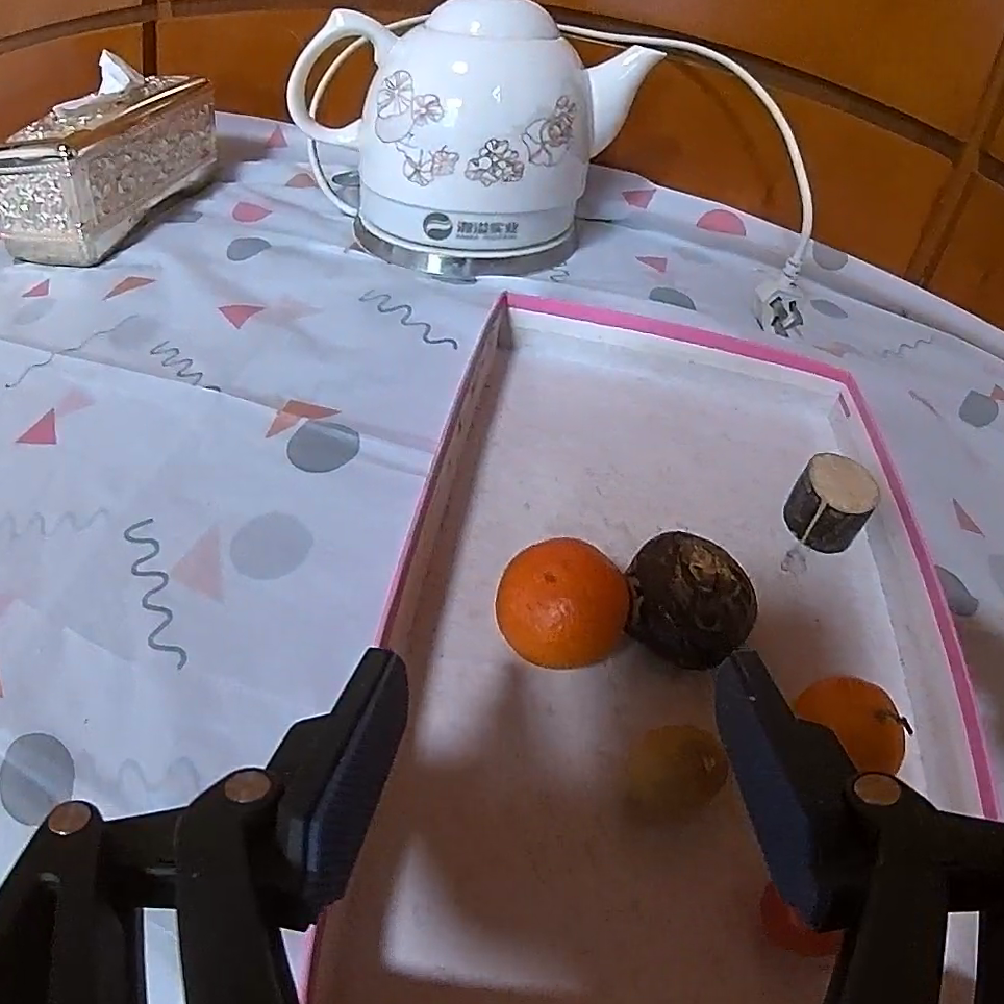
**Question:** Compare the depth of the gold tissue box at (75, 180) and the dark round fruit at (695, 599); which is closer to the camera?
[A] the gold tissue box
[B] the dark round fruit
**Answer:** [B]

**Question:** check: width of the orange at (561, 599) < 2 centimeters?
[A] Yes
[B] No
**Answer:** [B]

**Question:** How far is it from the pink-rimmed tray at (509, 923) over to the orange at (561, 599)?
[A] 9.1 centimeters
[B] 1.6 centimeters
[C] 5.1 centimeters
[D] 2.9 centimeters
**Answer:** [A]

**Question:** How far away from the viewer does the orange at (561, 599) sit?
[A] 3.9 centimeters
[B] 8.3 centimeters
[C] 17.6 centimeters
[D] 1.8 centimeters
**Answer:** [C]

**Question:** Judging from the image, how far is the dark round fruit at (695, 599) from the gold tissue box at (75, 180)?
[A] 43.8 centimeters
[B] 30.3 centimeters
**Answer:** [A]

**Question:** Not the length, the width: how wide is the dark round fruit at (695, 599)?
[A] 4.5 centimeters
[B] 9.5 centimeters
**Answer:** [A]

